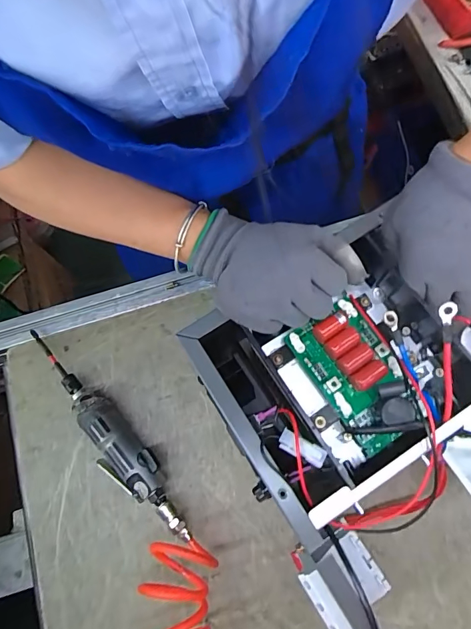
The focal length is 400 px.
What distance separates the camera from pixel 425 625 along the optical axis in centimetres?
44.1

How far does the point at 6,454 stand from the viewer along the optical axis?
3.373 feet

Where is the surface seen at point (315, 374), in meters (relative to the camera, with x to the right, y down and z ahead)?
(0.070, 0.052, 0.352)

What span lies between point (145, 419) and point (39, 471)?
146 mm

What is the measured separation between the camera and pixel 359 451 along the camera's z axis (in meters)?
0.35

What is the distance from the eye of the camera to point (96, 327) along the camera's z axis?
55.3cm

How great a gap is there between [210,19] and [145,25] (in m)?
0.03

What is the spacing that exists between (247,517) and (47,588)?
0.25 metres

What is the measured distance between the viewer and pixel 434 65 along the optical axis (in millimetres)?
621

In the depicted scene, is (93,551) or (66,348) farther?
(66,348)

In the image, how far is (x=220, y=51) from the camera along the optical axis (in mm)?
187

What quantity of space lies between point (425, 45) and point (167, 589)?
81.2cm

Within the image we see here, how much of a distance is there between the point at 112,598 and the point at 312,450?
345 mm

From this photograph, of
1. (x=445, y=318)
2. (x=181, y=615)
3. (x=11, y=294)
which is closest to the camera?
(x=445, y=318)

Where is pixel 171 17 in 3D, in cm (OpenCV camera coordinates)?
(-2.6, -12.0, 16.3)

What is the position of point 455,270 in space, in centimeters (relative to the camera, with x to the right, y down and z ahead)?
(17.1, -3.4, 31.2)

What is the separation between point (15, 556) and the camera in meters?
0.71

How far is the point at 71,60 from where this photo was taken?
0.18m

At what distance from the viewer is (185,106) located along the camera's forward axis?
22.4 centimetres

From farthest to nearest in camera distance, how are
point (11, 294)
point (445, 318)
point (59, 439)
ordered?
point (11, 294)
point (59, 439)
point (445, 318)

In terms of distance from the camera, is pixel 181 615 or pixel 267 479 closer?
pixel 267 479

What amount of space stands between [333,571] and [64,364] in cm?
40.3
